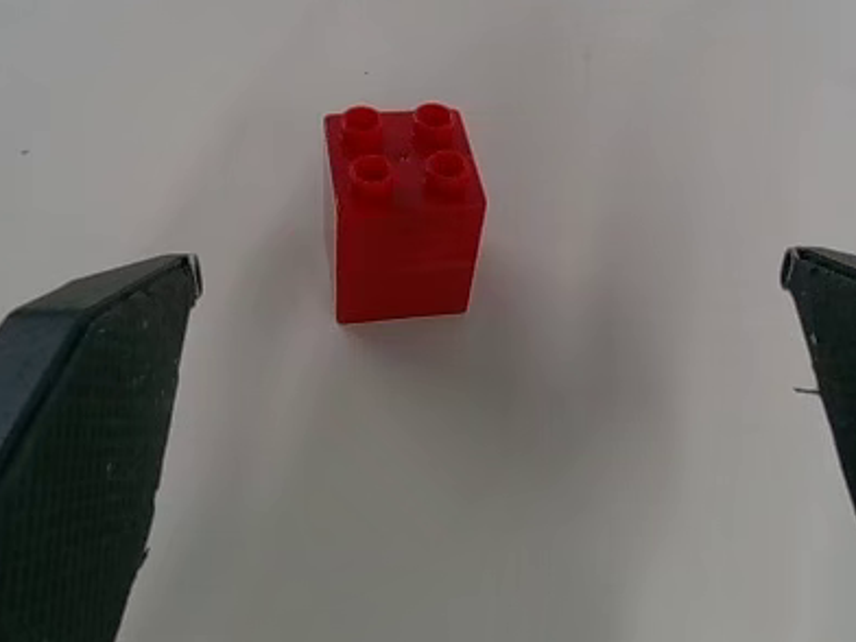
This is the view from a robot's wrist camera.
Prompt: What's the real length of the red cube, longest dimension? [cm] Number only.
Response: 4.7

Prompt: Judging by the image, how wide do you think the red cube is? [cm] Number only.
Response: 3.1

